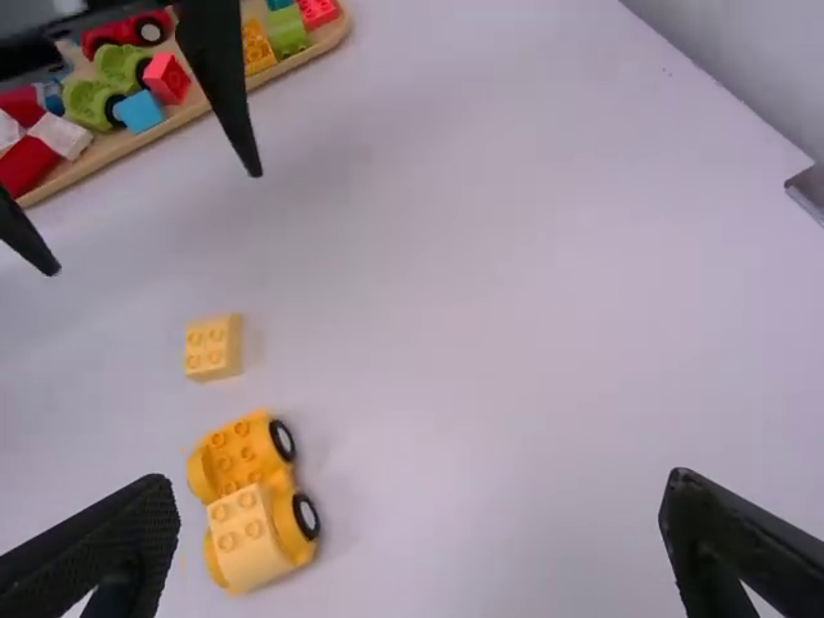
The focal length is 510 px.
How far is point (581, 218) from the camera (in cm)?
35.2
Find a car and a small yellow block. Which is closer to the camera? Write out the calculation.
Car: at (149, 28), depth ~ 51.0 cm
Small yellow block: at (213, 340), depth ~ 34.4 cm
Comparison: 34.4 < 51.0
Closer to the camera: small yellow block
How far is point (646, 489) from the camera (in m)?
0.28
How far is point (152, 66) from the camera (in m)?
0.46
